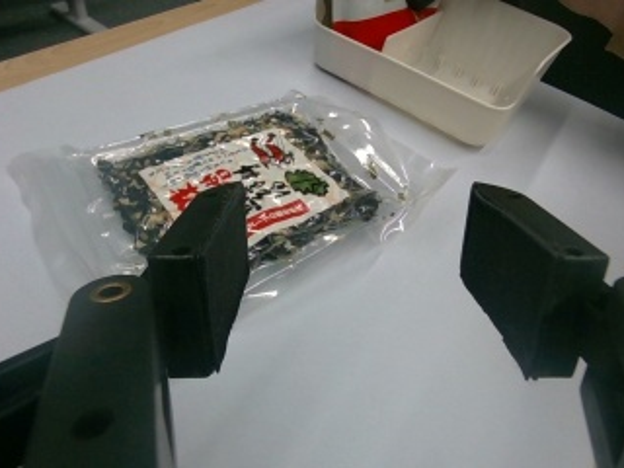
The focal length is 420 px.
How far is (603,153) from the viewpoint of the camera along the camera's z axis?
453 mm

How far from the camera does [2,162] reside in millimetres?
311

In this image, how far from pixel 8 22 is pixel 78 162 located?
1.815 m

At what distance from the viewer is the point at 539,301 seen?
7.7 centimetres

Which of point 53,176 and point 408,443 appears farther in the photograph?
point 53,176

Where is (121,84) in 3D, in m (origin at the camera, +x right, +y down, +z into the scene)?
(-0.173, -0.136, 0.393)

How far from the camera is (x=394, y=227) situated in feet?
1.067

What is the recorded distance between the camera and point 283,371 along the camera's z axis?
243 millimetres

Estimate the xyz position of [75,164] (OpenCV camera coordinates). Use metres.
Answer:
(-0.167, -0.049, 0.305)

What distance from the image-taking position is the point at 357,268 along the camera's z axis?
30.0 centimetres

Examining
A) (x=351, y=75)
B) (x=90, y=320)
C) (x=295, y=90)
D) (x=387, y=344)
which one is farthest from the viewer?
(x=351, y=75)

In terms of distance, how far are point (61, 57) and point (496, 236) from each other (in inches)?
18.56

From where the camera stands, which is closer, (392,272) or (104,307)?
(104,307)

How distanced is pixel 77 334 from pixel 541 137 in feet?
1.633

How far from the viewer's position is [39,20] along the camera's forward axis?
1680 mm

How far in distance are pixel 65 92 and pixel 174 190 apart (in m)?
0.167

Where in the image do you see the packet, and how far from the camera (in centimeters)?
[283, 178], 32.2 centimeters

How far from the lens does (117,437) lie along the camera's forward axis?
48 millimetres
